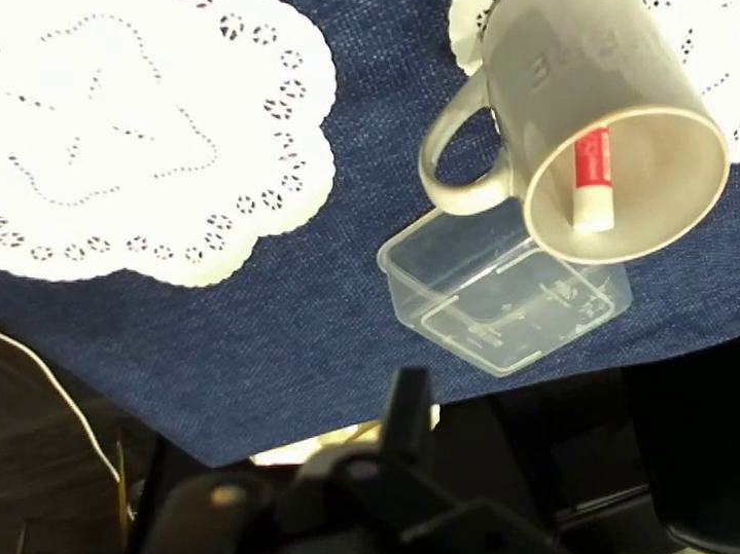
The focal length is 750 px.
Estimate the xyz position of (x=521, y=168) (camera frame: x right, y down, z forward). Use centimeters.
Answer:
(6.1, -4.4, 30.1)

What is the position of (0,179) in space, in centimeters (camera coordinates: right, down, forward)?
(-18.7, -5.0, 42.8)

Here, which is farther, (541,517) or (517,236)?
(541,517)

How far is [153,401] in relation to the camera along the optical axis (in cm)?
60.3

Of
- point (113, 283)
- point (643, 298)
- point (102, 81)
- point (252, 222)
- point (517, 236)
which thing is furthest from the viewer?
point (643, 298)

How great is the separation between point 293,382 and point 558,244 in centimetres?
32.7

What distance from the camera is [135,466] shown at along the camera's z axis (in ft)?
6.764

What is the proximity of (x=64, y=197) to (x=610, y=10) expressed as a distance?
0.301 metres

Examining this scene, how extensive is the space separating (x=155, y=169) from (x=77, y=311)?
0.448 ft

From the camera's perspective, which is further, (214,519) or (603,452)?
(603,452)

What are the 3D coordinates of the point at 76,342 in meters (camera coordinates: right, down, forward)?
(-0.191, 0.045, 0.539)

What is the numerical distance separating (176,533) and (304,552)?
0.020 metres

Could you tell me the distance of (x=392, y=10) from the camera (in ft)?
1.197

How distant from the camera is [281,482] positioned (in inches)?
35.42

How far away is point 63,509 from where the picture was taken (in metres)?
2.212

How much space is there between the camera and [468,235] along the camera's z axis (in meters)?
0.442

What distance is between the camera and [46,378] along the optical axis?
175.5cm

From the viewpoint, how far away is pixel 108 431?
1.929 meters

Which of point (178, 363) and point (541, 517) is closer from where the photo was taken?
point (178, 363)

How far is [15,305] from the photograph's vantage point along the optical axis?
1.655 feet

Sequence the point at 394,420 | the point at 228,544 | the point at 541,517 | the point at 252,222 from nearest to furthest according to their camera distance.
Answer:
the point at 228,544 → the point at 394,420 → the point at 252,222 → the point at 541,517

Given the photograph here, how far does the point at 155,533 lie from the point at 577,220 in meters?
0.259

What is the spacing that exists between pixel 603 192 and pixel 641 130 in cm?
3.1
